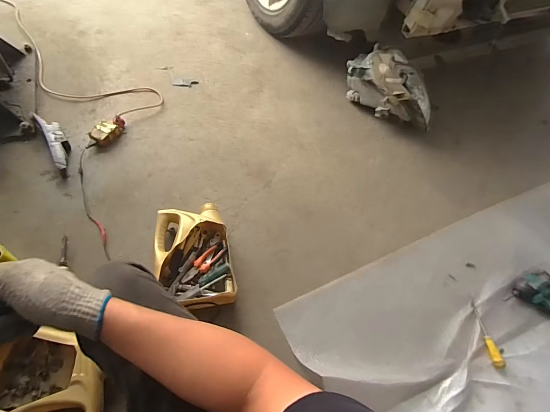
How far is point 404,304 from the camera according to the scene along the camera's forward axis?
0.97 metres

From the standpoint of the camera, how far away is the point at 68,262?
0.86 metres

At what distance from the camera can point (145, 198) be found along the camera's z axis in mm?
988

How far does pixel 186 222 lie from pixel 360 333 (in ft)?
1.84

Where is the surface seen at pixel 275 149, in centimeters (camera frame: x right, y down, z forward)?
(-0.4, -20.9, 118.9)

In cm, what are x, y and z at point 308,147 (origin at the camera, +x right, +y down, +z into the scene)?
(11.7, -21.7, 121.6)

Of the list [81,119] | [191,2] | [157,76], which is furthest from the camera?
[191,2]

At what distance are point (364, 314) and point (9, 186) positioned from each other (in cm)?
113.7

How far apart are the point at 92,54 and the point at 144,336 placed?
1354 mm

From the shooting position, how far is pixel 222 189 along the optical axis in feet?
3.45

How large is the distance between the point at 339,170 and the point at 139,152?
0.70m

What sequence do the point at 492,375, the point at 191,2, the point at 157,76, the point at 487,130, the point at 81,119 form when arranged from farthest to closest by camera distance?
1. the point at 191,2
2. the point at 487,130
3. the point at 157,76
4. the point at 81,119
5. the point at 492,375

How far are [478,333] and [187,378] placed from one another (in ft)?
3.00

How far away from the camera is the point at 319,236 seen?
1018 millimetres

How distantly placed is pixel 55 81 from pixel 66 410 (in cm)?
112.4

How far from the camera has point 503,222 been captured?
1.14 metres

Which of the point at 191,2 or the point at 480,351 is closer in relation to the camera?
the point at 480,351

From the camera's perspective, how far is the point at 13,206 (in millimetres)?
905

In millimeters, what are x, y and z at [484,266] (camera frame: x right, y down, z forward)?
(632, 186, 1061)

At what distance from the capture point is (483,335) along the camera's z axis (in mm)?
963

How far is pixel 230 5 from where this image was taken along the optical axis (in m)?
1.58

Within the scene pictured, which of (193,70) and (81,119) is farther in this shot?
(193,70)
